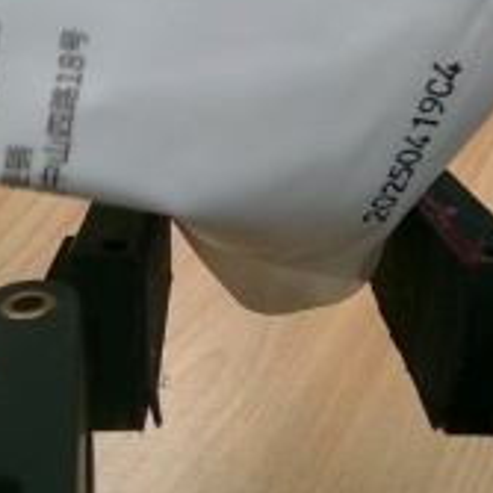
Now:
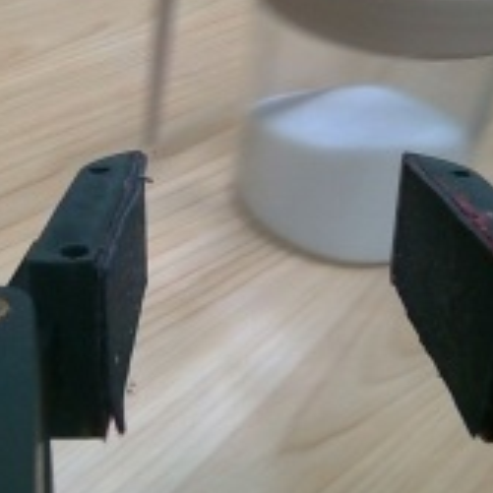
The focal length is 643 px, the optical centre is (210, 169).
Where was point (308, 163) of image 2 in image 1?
out of view
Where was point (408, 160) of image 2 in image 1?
on the gripper
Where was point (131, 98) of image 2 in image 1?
out of view
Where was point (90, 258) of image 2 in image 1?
on the gripper
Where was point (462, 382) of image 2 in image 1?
on the gripper
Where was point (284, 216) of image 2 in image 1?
out of view
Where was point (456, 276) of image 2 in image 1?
on the gripper
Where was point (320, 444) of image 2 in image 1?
out of view
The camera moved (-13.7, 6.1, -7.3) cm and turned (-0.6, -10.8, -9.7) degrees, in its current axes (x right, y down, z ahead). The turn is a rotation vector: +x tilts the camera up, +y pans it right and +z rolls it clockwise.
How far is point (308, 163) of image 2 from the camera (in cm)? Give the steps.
In image 1: out of view, so can't triangulate
Depth by eye: about 19.1 cm
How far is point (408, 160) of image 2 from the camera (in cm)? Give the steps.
In image 1: it moves with the camera, so can't triangulate
Depth by eye: about 9.7 cm
